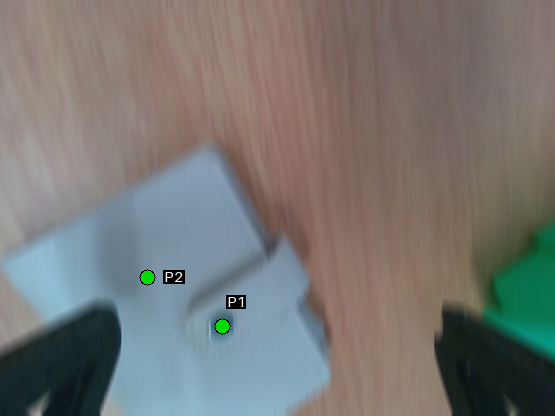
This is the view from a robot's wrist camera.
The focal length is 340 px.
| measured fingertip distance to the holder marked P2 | 4.5 cm |
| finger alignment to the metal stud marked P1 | 1.9 cm to the left and 1.6 cm down |
